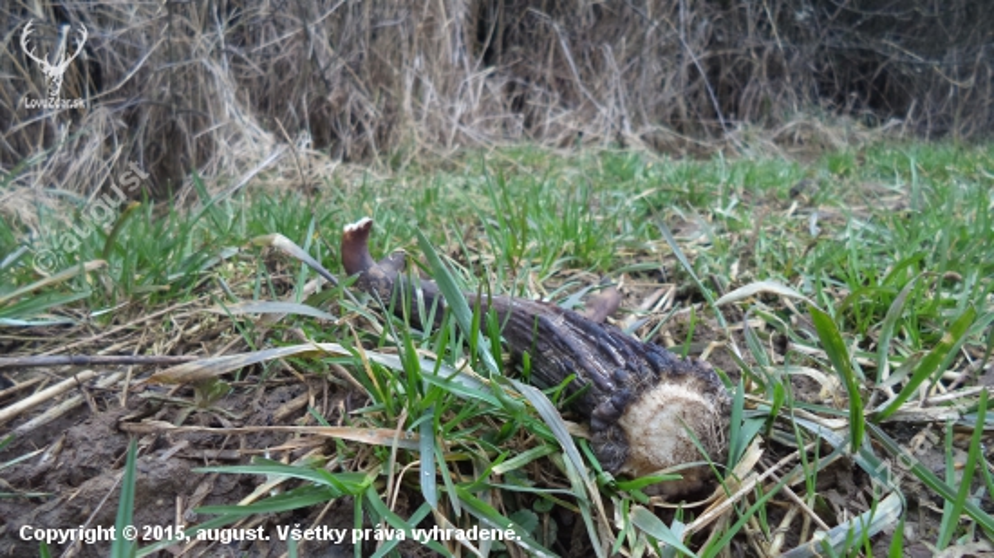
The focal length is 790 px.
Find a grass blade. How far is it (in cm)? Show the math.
Position in the image: (843, 371)
Edge pixels: (819, 309), (861, 445)
Size in pixels = sqrt((861 - 819)^2 + (445 - 309)^2) = 142 px
Real size ≈ 7.0 cm
Depth = focal length * real size / size in pixels = 790 * 7.0 / 142 = 38.9 cm
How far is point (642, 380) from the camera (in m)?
0.39
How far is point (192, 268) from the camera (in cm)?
59.0
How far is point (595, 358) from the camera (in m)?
0.41
